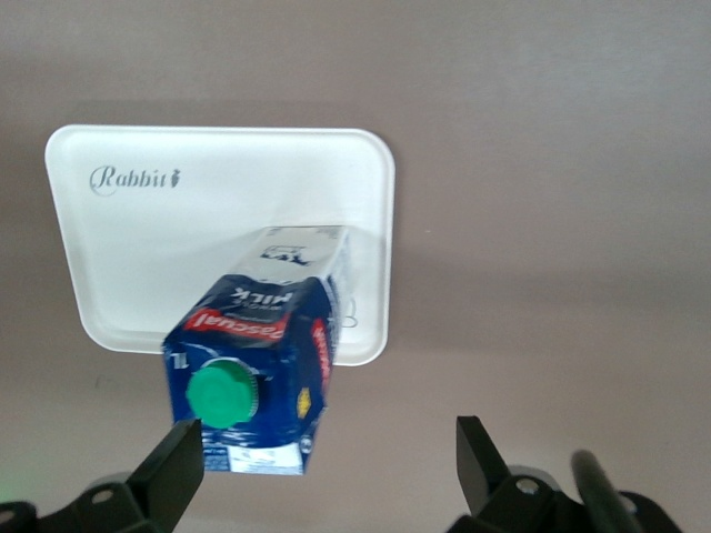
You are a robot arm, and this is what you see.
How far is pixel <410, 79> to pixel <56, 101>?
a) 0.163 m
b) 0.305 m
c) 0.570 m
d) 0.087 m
b) 0.305 m
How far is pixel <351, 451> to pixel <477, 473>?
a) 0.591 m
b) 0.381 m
b) 0.381 m
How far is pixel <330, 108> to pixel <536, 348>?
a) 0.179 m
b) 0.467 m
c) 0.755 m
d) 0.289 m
d) 0.289 m
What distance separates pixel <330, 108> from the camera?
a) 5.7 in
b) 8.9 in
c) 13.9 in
c) 13.9 in
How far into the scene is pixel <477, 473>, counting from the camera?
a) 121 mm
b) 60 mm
a) 121 mm
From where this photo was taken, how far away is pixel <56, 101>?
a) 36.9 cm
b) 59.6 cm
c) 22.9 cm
a) 36.9 cm
